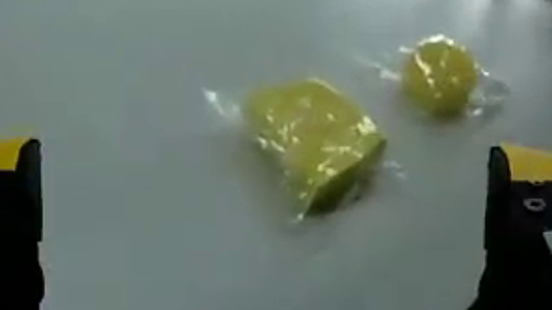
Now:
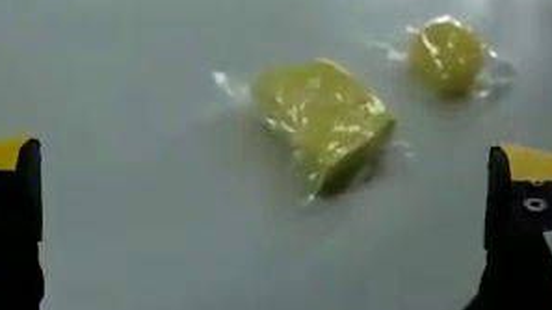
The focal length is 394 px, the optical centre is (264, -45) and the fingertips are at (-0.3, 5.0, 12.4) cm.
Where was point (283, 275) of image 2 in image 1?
[272, 292]
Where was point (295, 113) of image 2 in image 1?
[285, 132]
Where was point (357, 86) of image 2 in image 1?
[348, 106]
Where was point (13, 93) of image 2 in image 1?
[10, 103]
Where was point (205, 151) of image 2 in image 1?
[197, 167]
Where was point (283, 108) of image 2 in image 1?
[273, 127]
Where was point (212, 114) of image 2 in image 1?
[205, 131]
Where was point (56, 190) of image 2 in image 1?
[55, 193]
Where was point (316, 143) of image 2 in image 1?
[307, 164]
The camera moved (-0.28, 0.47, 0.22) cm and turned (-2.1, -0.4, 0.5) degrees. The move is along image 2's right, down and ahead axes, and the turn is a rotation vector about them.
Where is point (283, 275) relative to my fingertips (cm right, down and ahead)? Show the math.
Match in image 1: (272, 292)
Lens distortion: too large to triangulate
Estimated depth ≈ 16.6 cm
Right of the camera ≈ 1.1 cm
Down from the camera ≈ 17.9 cm
From the fingertips = (right, down, depth) − fingertips = (1.1, 17.9, 16.6) − (-0.3, 5.0, 12.4) = (1.4, 12.9, 4.2) cm
Between the fingers? no
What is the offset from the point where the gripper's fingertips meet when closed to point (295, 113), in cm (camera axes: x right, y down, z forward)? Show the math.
Match in image 1: (285, 132)
Lens distortion: too large to triangulate
Estimated depth ≈ 24.3 cm
Right of the camera ≈ 2.0 cm
Down from the camera ≈ 10.4 cm
From the fingertips = (right, down, depth) − fingertips = (2.0, 10.4, 24.3) − (-0.3, 5.0, 12.4) = (2.3, 5.4, 11.9) cm
Between the fingers? no
